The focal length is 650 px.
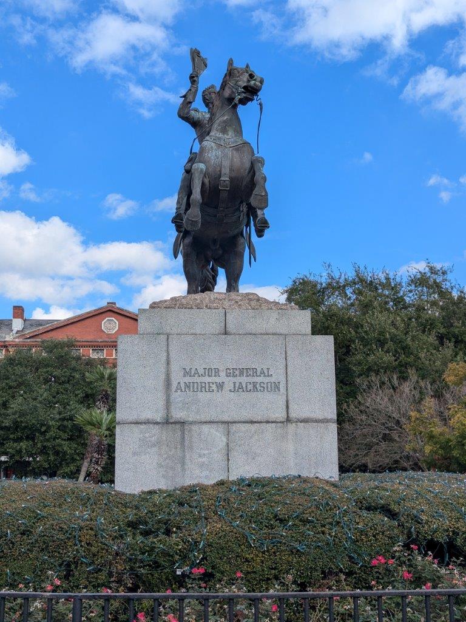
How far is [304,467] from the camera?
26.7ft

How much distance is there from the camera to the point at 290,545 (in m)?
5.03

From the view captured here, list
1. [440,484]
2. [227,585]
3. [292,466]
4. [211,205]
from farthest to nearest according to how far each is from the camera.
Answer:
1. [211,205]
2. [292,466]
3. [440,484]
4. [227,585]

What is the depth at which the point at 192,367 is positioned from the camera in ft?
27.4

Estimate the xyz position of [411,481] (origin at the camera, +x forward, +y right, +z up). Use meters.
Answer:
(7.30, 2.02, -1.93)

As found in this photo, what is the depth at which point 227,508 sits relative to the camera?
17.8 ft

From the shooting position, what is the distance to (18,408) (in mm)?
37188

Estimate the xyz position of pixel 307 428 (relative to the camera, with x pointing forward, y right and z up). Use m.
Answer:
(8.27, 0.95, -1.50)

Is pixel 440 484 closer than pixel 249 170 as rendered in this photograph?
Yes

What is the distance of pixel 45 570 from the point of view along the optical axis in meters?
4.91

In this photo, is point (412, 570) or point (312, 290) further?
point (312, 290)

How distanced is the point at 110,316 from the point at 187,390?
5524cm

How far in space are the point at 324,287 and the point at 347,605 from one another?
109ft

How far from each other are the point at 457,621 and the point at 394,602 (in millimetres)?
531

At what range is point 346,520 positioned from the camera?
17.4ft

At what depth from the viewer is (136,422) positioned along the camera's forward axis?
8141 mm

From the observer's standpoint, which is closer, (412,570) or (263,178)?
(412,570)

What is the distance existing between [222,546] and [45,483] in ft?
8.90

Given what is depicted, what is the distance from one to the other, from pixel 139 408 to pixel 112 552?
3296 millimetres

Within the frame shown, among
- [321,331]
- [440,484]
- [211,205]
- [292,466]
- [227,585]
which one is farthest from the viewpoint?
[321,331]

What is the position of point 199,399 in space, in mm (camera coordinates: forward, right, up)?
(8227, -429, -1133)

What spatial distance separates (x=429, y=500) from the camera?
5.71 metres

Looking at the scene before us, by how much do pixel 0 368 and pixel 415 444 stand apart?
2730 centimetres
